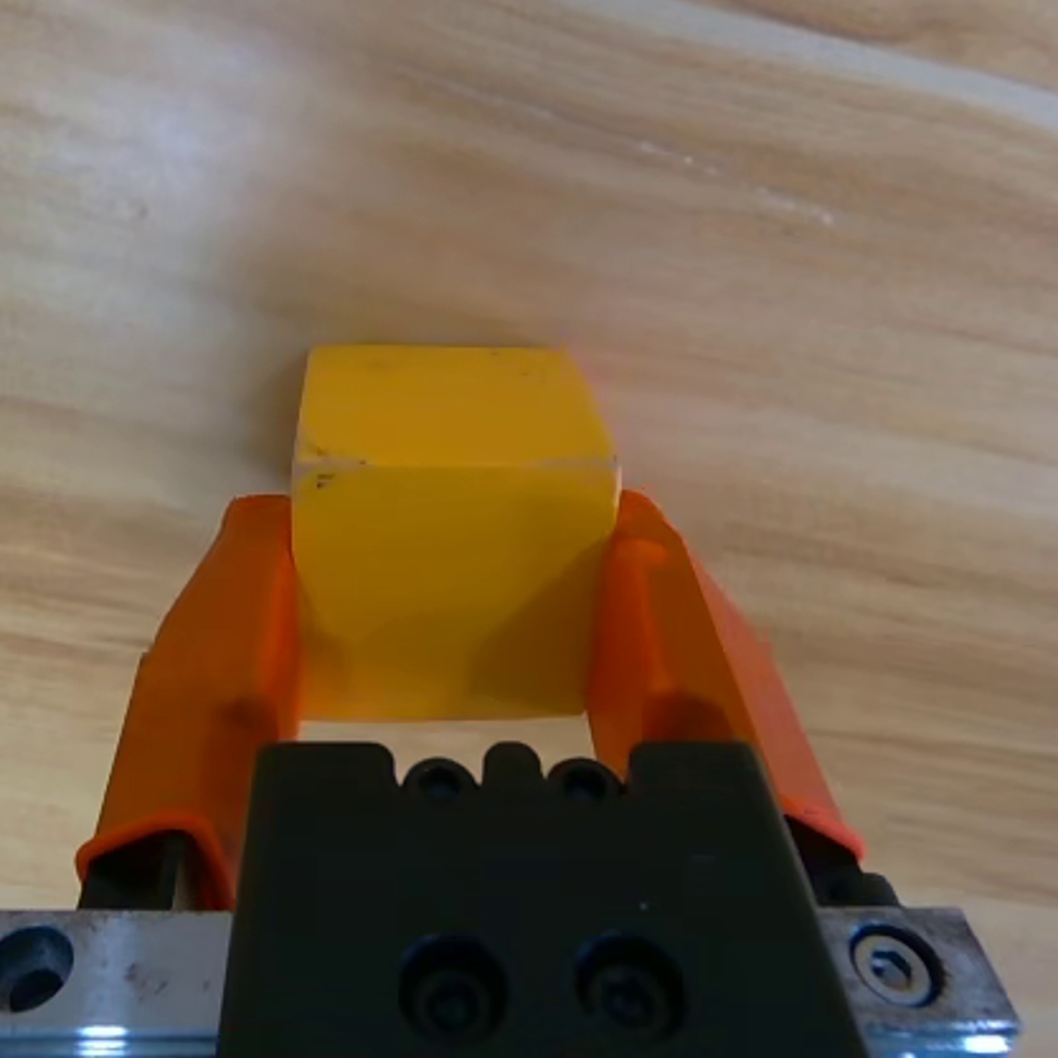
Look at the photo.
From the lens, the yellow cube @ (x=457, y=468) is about 11.9 centimetres away.
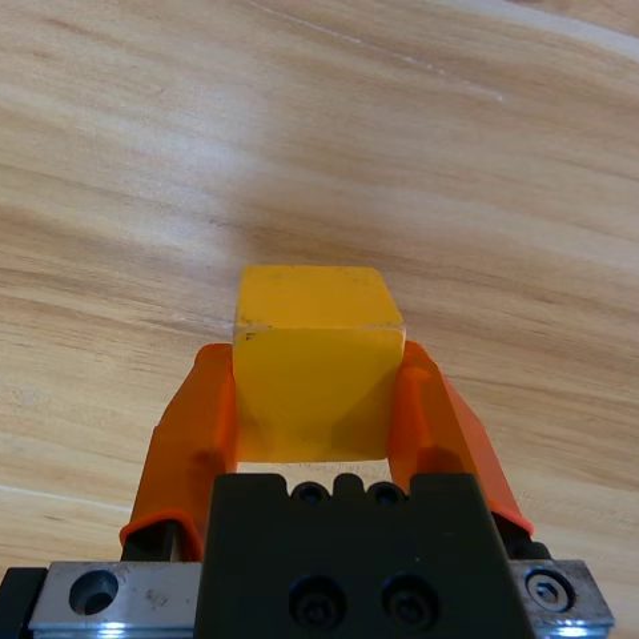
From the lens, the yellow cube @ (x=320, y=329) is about 12.0 centimetres away.
